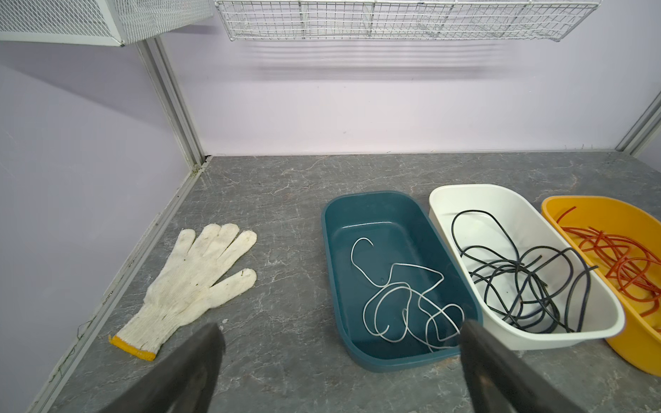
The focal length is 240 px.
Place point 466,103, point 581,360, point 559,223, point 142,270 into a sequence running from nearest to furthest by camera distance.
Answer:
point 581,360
point 142,270
point 559,223
point 466,103

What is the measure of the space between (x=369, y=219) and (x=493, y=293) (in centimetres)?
21.2

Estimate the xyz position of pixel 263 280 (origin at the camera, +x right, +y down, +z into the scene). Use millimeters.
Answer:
(-102, 106, 371)

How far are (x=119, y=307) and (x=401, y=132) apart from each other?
0.648 m

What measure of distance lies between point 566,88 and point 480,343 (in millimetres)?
787

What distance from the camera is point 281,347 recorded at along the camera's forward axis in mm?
304

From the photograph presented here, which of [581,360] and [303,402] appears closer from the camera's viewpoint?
[303,402]

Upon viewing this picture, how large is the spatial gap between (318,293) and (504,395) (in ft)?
0.980

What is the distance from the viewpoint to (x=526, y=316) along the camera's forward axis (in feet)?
1.037

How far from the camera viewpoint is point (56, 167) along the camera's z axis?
0.340 m

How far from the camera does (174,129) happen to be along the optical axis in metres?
0.580

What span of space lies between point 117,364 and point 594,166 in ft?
3.233

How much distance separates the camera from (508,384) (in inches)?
2.67

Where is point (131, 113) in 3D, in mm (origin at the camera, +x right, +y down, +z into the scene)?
(-381, -167, 462)

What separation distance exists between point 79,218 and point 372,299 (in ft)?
1.490

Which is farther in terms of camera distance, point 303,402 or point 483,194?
point 483,194

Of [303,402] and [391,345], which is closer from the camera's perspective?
[303,402]

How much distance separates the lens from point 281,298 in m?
0.349

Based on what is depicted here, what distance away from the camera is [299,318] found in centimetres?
32.8

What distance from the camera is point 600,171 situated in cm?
55.7

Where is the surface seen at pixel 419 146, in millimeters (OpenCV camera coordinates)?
(247, -156, 654)

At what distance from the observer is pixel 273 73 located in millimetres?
547

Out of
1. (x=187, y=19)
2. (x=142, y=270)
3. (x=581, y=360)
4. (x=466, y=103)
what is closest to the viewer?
(x=581, y=360)
